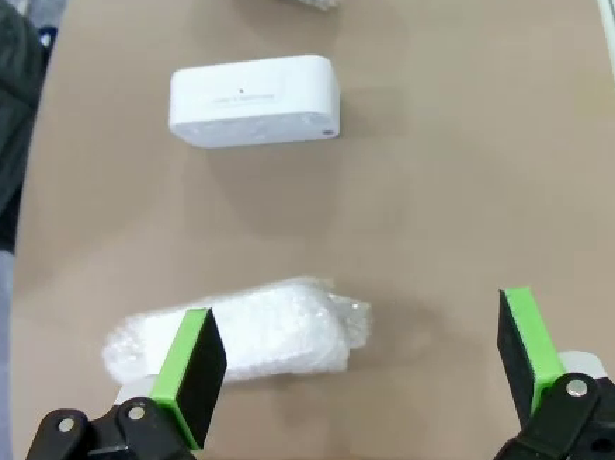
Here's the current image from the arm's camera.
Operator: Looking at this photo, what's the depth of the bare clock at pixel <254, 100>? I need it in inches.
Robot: 14.9 in
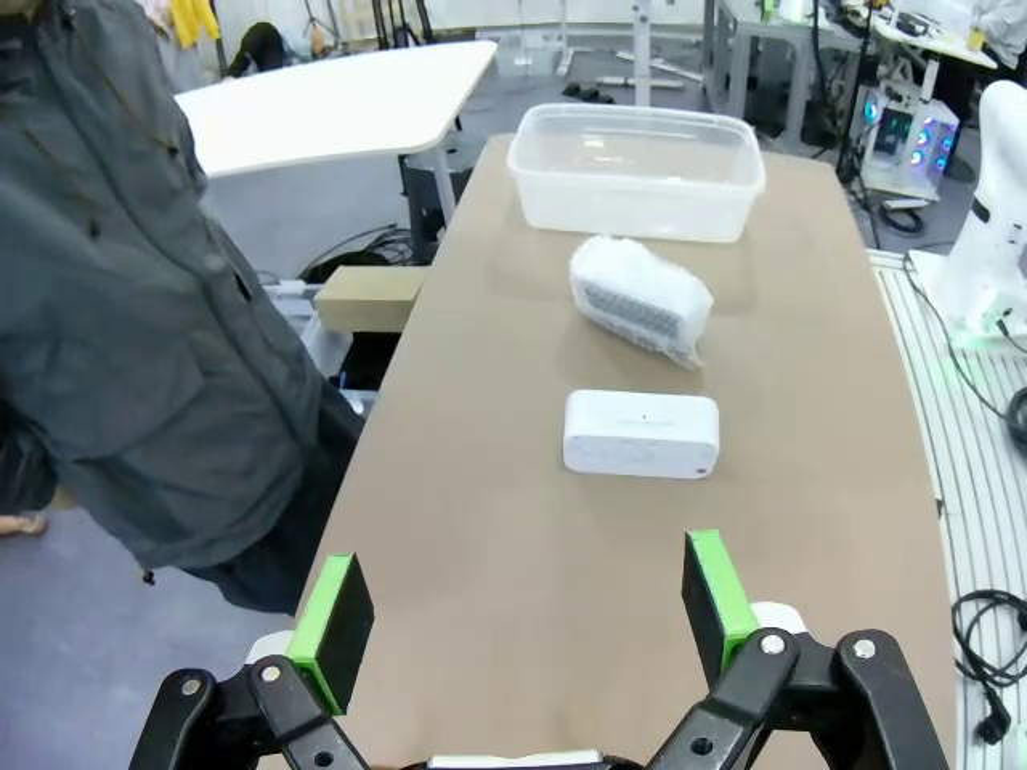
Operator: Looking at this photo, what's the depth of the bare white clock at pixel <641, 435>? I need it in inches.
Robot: 18.8 in
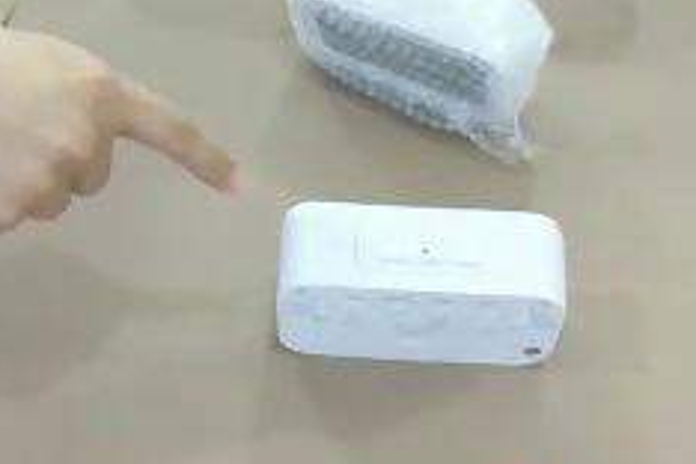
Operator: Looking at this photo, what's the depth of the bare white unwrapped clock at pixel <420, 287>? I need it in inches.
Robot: 18.9 in
